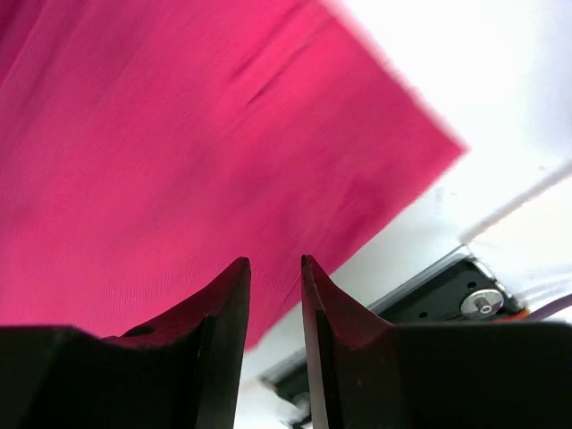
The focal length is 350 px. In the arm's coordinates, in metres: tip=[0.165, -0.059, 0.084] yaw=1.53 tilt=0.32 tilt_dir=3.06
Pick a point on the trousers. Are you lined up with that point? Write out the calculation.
Trousers: pixel (162, 161)
Where the gripper would land: (276, 193)
Gap right in the picture ~ -0.057 m
Gap up in the picture ~ 0.025 m
Picture right, in the arm's axes = (cos(yaw), sin(yaw)) = (cos(1.53), sin(1.53)) = (0.041, 0.999)
Picture up, in the arm's axes = (-sin(yaw), cos(yaw)) = (-0.999, 0.041)
Move = gap right * picture right + gap up * picture up = -0.057 * (0.041, 0.999) + 0.025 * (-0.999, 0.041) = (-0.027, -0.056) m
New position = tip + move = (0.165, -0.059) + (-0.027, -0.056) = (0.138, -0.115) m
Length of the move = sqrt((-0.027)**2 + (-0.056)**2) = 0.062 m
Lined up (within 0.02 m)? 0.062 >= 0.02, so no
